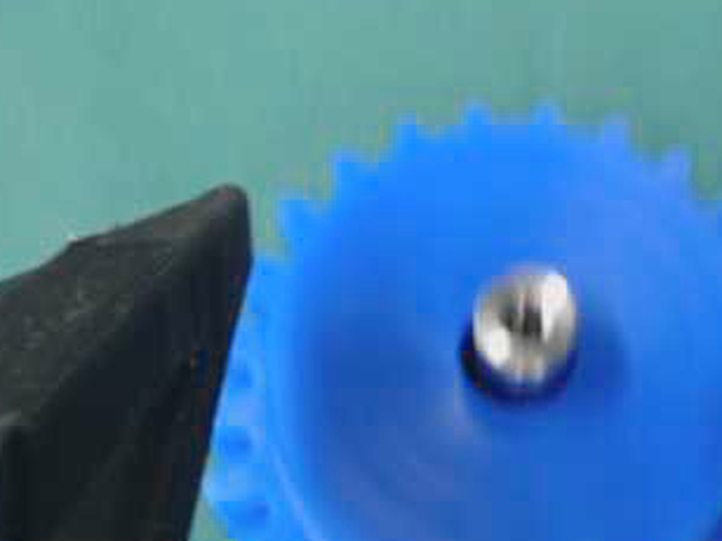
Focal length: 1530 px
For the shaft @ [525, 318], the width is 12 millimeters.
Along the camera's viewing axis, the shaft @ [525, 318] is 175 millimeters out.
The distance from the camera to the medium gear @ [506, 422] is 175 millimeters.
